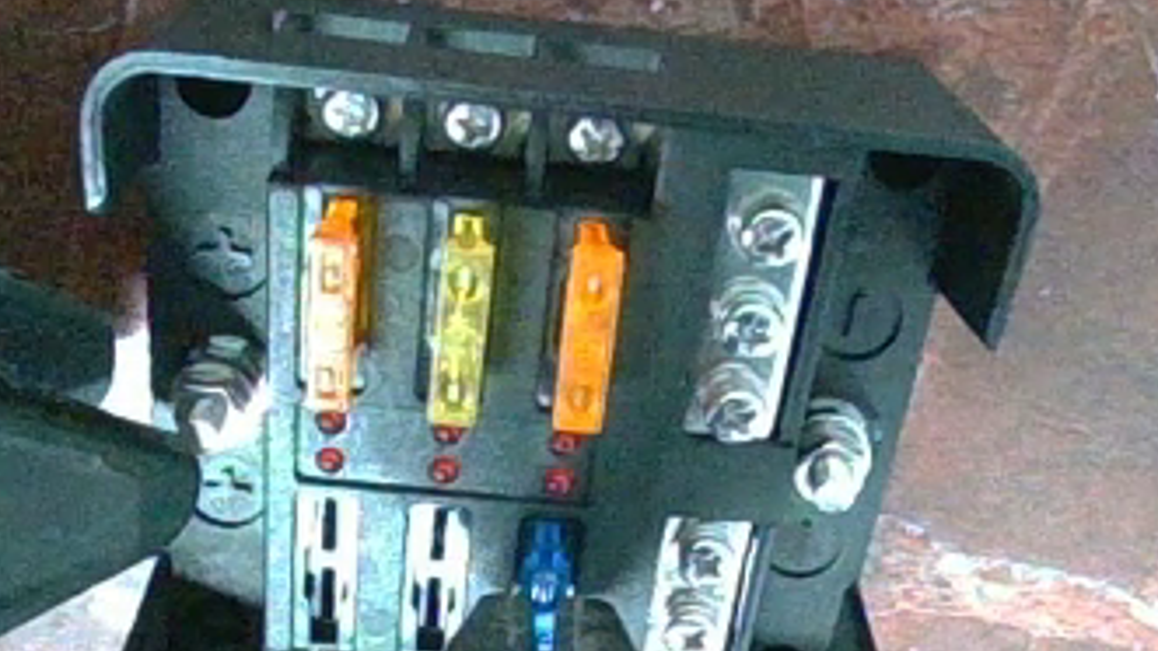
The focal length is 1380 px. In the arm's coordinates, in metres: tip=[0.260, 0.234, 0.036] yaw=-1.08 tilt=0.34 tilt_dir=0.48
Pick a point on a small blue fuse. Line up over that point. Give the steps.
Small blue fuse: pixel (547, 558)
Going straight down, the gripper lands at: (505, 574)
Offset right in the picture ≈ 0.004 m
Offset up in the picture ≈ 0.003 m
Picture right, in the arm's axes = (cos(yaw), sin(yaw)) = (cos(-1.08), sin(-1.08)) = (0.471, -0.882)
Picture up, in the arm's axes = (-sin(yaw), cos(yaw)) = (0.882, 0.471)
Move = offset right × picture right + offset up × picture up = 0.004 × (0.471, -0.882) + 0.003 × (0.882, 0.471) = (0.005, -0.002) m
Target = tip + move = (0.260, 0.234) + (0.005, -0.002) = (0.265, 0.232) m
Length of the move = √(0.005² + (-0.002)²) = 0.005 m
Already lined up (within 0.02 m)? 0.005 < 0.02, so yes
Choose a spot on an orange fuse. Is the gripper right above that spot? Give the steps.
Orange fuse: pixel (341, 302)
Going straight down, the gripper lands at: (505, 574)
Offset right in the picture ≈ -0.016 m
Offset up in the picture ≈ 0.034 m
Picture right, in the arm's axes = (cos(yaw), sin(yaw)) = (cos(-1.08), sin(-1.08)) = (0.471, -0.882)
Picture up, in the arm's axes = (-sin(yaw), cos(yaw)) = (0.882, 0.471)
Move = offset right × picture right + offset up × picture up = -0.016 × (0.471, -0.882) + 0.034 × (0.882, 0.471) = (0.022, 0.030) m
Target = tip + move = (0.260, 0.234) + (0.022, 0.030) = (0.282, 0.264) m
Length of the move = √(0.022² + 0.030²) = 0.037 m
Lined up (within 0.02 m)? 0.037 ≥ 0.02, so no
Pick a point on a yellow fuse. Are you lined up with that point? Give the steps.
Yellow fuse: pixel (467, 302)
Going straight down, the gripper lands at: (505, 574)
Offset right in the picture ≈ -0.004 m
Offset up in the picture ≈ 0.035 m
Picture right, in the arm's axes = (cos(yaw), sin(yaw)) = (cos(-1.08), sin(-1.08)) = (0.471, -0.882)
Picture up, in the arm's axes = (-sin(yaw), cos(yaw)) = (0.882, 0.471)
Move = offset right × picture right + offset up × picture up = -0.004 × (0.471, -0.882) + 0.035 × (0.882, 0.471) = (0.029, 0.020) m
Target = tip + move = (0.260, 0.234) + (0.029, 0.020) = (0.289, 0.254) m
Length of the move = √(0.029² + 0.020²) = 0.035 m
Lined up (within 0.02 m)? 0.035 ≥ 0.02, so no
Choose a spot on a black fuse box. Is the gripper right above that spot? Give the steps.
Black fuse box: pixel (547, 166)
Going straight down, the gripper lands at: (505, 574)
Offset right in the picture ≈ 0.005 m
Offset up in the picture ≈ 0.045 m
Picture right, in the arm's axes = (cos(yaw), sin(yaw)) = (cos(-1.08), sin(-1.08)) = (0.471, -0.882)
Picture up, in the arm's axes = (-sin(yaw), cos(yaw)) = (0.882, 0.471)
Move = offset right × picture right + offset up × picture up = 0.005 × (0.471, -0.882) + 0.045 × (0.882, 0.471) = (0.042, 0.017) m
Target = tip + move = (0.260, 0.234) + (0.042, 0.017) = (0.302, 0.251) m
Length of the move = √(0.042² + 0.017²) = 0.045 m
Lined up (within 0.02 m)? 0.045 ≥ 0.02, so no
